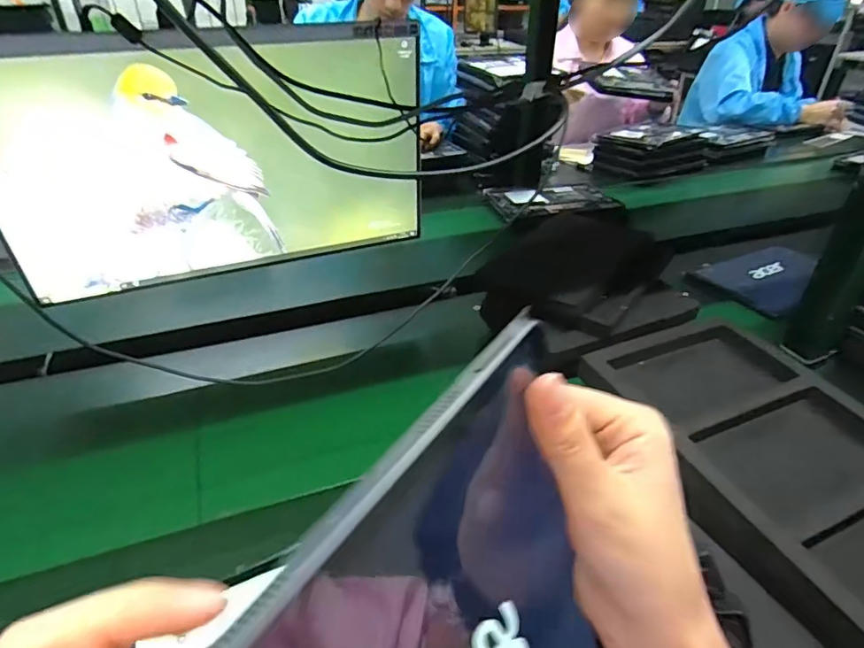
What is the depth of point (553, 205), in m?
1.10
